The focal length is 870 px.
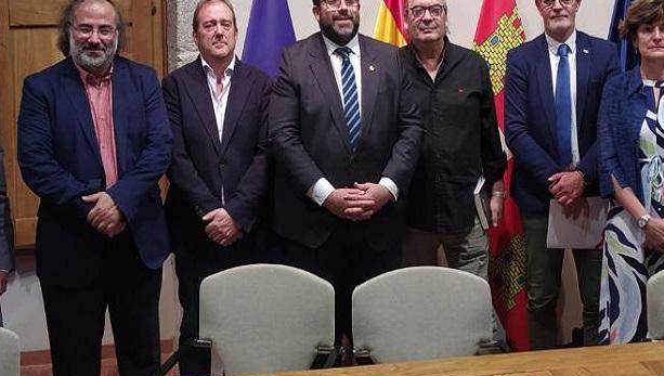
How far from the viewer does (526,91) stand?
3408 mm

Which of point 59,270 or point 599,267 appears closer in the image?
point 59,270

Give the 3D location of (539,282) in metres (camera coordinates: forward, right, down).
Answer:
(3.50, 0.84, 0.38)

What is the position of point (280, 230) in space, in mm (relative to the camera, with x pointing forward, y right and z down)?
(3119, -186, 151)

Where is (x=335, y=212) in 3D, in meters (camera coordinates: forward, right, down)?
(3.04, 0.01, 0.09)

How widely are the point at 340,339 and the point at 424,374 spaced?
1.29m

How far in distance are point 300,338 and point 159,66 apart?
2193mm

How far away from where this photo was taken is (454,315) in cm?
246

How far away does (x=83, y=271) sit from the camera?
2910mm

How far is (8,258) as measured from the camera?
9.51 ft

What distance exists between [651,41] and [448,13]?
4.85 ft

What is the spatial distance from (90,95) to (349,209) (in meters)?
0.97

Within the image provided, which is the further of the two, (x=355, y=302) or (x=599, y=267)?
(x=599, y=267)

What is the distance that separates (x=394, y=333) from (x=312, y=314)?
0.24 meters

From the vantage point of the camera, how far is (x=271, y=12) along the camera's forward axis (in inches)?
154

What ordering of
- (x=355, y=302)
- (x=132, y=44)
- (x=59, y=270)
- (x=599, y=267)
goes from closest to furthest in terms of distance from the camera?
(x=355, y=302) < (x=59, y=270) < (x=599, y=267) < (x=132, y=44)

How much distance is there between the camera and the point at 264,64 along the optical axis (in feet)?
12.7

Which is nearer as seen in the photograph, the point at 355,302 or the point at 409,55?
the point at 355,302

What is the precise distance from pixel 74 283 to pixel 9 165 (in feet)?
4.88

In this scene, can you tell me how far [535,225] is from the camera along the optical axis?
11.3ft

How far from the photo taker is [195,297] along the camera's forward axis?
3.20 m

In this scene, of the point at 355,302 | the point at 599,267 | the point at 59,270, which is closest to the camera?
the point at 355,302

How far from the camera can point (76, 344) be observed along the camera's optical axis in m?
2.98
